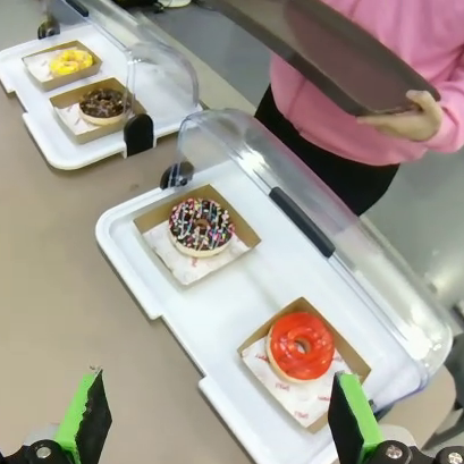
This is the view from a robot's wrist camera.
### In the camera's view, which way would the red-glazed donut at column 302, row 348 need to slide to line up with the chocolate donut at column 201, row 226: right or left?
Left.

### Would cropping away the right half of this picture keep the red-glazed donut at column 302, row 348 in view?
No.

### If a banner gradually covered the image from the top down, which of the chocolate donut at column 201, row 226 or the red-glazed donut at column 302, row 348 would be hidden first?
The chocolate donut.

